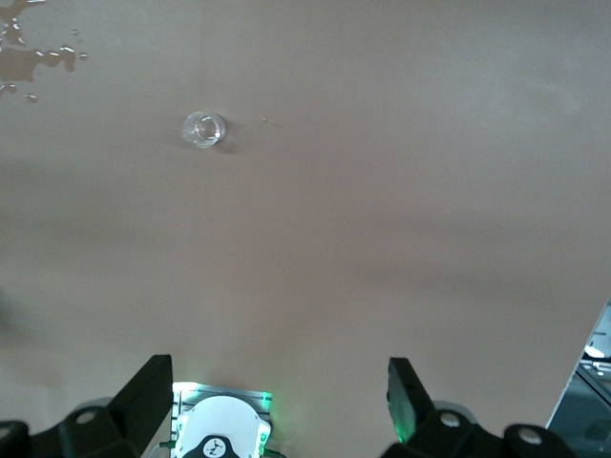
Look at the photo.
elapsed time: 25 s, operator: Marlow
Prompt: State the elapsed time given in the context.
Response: 25 s

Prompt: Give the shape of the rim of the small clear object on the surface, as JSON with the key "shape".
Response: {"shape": "round"}

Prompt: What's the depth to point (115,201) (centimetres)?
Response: 60.4 centimeters

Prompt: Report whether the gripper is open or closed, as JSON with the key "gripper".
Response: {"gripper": "open"}

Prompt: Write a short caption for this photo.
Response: Gripper above a spill and clear cup

